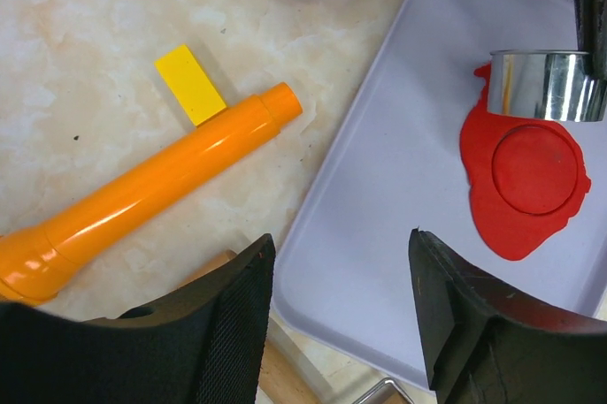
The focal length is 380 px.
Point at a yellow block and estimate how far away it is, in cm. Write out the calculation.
Position in the image: (194, 90)
Endpoints: (169, 53), (211, 116)
Size in the image = sqrt((211 - 169)**2 + (116 - 53)**2) = 76 px
True size ~ 5.0 cm
Distance from the camera = focal length * true size / size in the image = 380 * 5.0 / 76 = 25.0 cm
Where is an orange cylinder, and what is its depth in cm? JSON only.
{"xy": [30, 260], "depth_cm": 22.0}
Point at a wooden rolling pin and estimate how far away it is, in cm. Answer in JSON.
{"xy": [282, 385], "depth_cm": 24.5}
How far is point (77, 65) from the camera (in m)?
0.266
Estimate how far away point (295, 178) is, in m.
0.273
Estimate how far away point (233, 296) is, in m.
0.090
